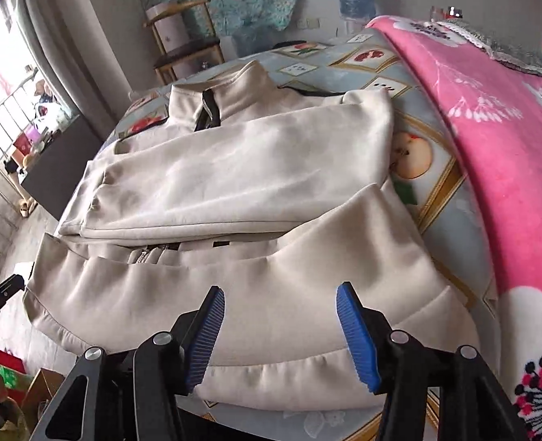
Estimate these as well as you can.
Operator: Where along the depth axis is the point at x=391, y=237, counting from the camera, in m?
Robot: around 0.152 m
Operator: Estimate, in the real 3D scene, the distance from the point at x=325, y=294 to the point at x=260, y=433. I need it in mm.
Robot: around 112 mm
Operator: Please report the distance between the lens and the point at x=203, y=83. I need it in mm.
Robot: around 369 mm
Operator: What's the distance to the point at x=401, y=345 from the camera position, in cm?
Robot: around 6.6 cm
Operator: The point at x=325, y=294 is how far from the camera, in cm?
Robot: around 15.8 cm
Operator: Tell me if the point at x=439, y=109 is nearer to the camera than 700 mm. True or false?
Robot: true
